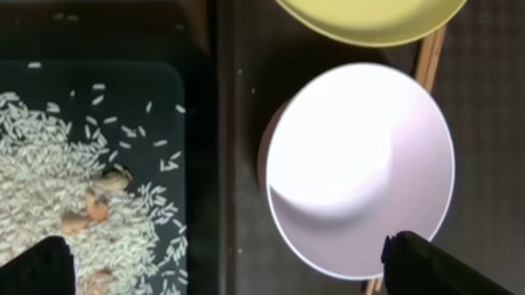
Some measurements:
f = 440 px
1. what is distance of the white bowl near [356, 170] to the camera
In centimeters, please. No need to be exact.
About 29 centimetres
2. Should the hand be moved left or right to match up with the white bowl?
Right
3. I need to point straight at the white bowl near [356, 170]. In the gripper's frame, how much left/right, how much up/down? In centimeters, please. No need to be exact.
9 centimetres right; 9 centimetres down
